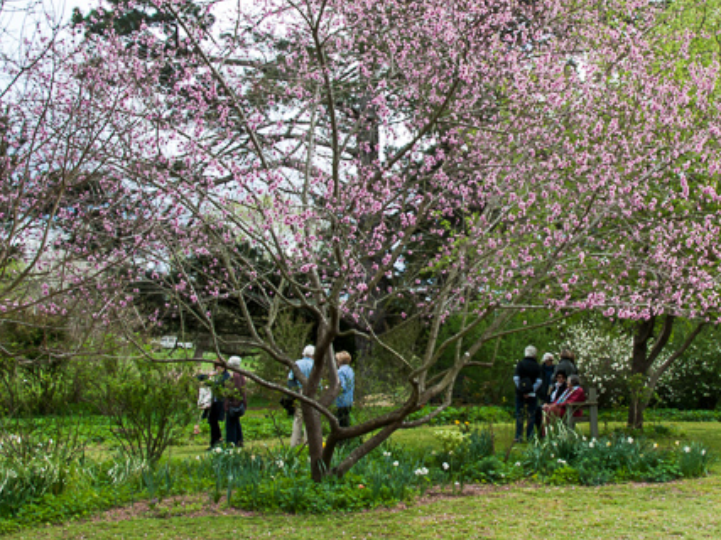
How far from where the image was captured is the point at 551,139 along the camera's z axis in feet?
24.8

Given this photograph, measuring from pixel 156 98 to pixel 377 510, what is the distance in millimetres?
3940

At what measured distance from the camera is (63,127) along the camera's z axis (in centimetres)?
569

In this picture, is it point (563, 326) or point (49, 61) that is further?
point (563, 326)

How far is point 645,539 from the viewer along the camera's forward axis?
5781mm

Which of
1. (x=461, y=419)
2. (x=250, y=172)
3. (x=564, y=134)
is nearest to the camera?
(x=250, y=172)

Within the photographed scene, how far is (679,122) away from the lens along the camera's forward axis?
7770 mm

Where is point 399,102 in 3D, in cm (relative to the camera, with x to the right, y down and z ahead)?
(39, -166, 834)

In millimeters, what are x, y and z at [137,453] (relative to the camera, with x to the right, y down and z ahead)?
(-2104, 1750, 8609)

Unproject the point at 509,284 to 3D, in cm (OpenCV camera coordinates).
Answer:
(146, 14, 821)

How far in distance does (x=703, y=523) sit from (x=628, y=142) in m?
3.50

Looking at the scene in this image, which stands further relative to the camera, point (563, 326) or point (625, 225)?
point (563, 326)

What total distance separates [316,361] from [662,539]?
314 cm

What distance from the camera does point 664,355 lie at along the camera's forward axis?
17116mm

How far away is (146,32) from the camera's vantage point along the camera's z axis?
7787 millimetres

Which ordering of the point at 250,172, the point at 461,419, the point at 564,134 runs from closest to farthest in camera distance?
the point at 250,172, the point at 564,134, the point at 461,419

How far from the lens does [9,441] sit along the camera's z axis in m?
7.72

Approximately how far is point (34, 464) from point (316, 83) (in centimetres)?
401

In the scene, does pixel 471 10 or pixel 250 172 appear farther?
pixel 471 10

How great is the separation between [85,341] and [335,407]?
3.63 meters

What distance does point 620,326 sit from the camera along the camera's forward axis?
1227 cm

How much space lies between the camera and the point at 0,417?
902cm

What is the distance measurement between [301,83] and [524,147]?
87.1 inches
